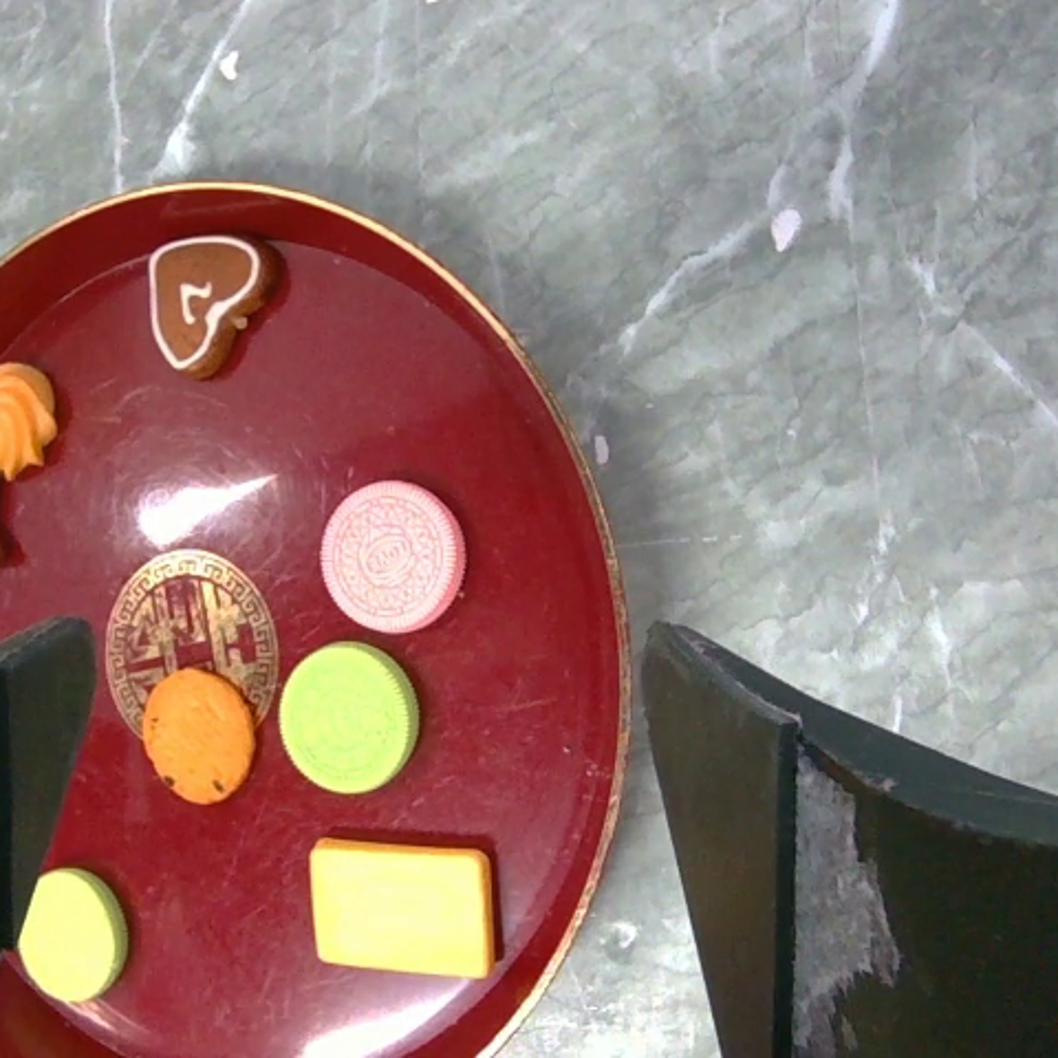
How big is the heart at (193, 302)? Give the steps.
Real span ~ 4.5 cm
Edges: (163, 358), (230, 236)
Apparent span = sqrt((230 - 163)**2 + (358 - 236)**2) = 139 px
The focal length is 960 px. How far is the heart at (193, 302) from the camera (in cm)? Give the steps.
Distance from the camera = focal length * real span / apparent span = 960 * 4.5 / 139 = 31.1 cm
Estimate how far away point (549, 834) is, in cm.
26.8
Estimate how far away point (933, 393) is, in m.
0.237
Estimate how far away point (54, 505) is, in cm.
34.9
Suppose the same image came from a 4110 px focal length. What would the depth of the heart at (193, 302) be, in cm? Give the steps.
Distance from the camera = focal length * real span / apparent span = 4110 * 4.5 / 139 = 133.1 cm
